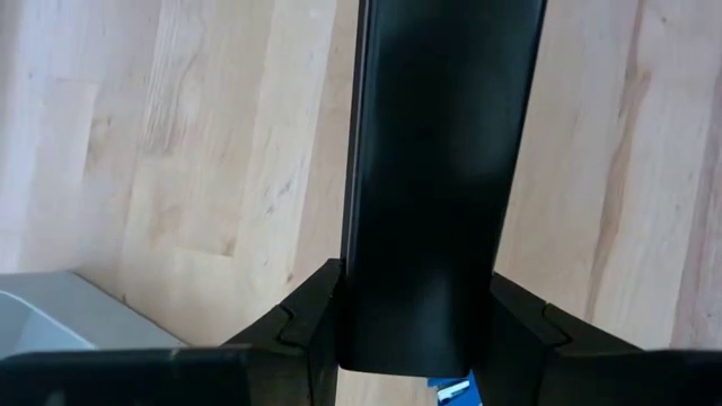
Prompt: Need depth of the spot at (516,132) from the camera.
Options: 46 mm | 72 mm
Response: 72 mm

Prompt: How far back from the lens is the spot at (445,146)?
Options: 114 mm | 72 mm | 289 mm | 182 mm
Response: 72 mm

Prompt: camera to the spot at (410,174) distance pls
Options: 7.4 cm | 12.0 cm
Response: 7.4 cm

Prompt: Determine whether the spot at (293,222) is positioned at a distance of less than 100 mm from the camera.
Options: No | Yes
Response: No

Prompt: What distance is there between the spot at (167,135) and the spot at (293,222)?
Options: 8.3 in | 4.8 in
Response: 4.8 in

